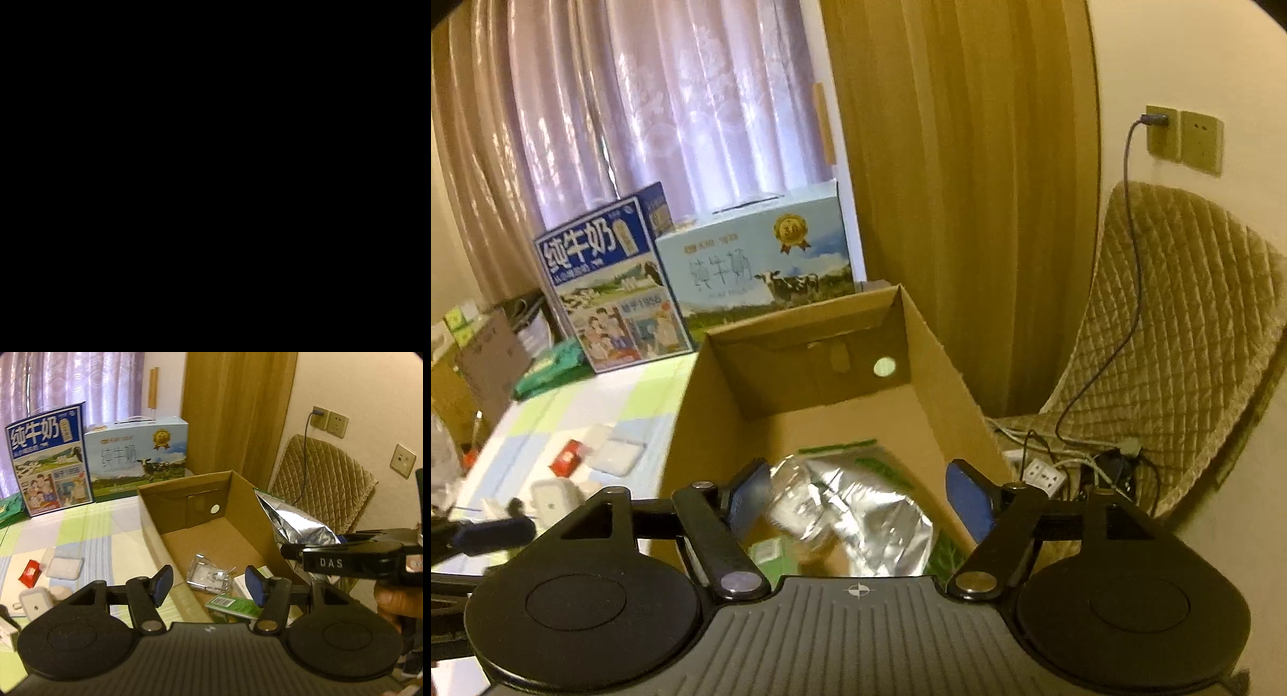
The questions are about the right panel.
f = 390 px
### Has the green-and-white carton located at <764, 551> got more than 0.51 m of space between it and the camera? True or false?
False.

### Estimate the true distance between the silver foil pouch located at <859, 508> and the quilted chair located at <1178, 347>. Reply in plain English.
The distance separating the silver foil pouch located at <859, 508> and the quilted chair located at <1178, 347> is roughly 52.8 cm.

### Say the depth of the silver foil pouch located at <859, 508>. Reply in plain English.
The depth of the silver foil pouch located at <859, 508> is 27.8 cm.

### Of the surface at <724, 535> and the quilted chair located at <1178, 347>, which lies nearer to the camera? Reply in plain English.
Comparing the surface at <724, 535> and the quilted chair located at <1178, 347>, the smaller distance from the camera belongs to the surface at <724, 535>.

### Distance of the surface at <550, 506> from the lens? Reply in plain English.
From the lens, the surface at <550, 506> is about 35.1 cm away.

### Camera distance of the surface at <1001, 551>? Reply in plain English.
From the lens, the surface at <1001, 551> is about 6.6 cm away.

